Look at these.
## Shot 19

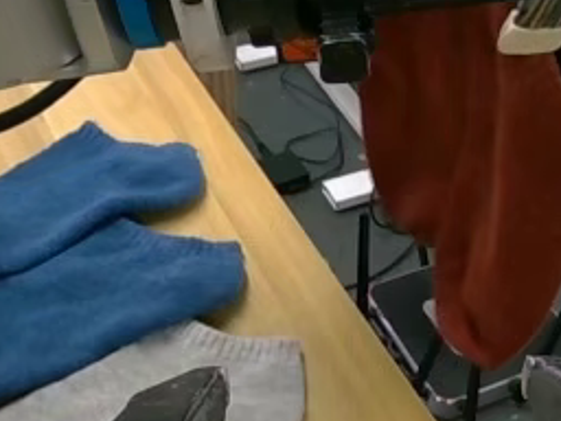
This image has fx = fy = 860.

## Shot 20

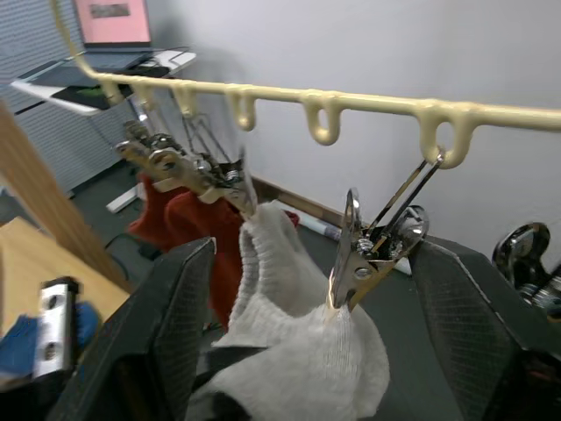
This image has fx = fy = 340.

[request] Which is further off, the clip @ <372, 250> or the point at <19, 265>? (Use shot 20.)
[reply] Farther: the point at <19, 265>
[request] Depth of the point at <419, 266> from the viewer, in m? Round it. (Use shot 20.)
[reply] Approximately 0.10 metres.
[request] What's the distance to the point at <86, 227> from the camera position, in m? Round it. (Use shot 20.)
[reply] The depth is 0.52 metres.
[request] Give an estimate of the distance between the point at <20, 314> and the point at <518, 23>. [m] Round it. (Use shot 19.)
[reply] roughly 0.27 metres
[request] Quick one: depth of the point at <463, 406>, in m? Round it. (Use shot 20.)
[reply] That's 0.07 metres.
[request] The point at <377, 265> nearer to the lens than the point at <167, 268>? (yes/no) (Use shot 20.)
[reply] no
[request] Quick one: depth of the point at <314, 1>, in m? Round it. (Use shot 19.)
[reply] About 0.24 metres from the camera.
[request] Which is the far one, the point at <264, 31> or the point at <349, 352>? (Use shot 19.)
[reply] The more distant is the point at <349, 352>.
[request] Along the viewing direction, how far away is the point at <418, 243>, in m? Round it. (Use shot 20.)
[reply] 0.10 metres, roughly.
